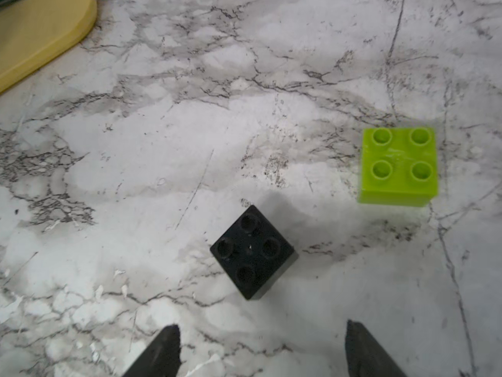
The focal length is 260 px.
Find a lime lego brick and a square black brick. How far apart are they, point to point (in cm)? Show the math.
Lime lego brick: pixel (398, 151), depth ≈ 12.1 cm
Square black brick: pixel (255, 255), depth ≈ 12.5 cm
Difference across the image ≈ 8.2 cm
Depth difference = 12.5 − 12.1 = 0.4 cm
Total distance = √(difference across the image² + depth difference²) = √(8.2² + 0.4²) = 8.2 cm
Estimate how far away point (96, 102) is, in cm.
21.8
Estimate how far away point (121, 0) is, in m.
0.257
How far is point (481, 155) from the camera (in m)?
0.129
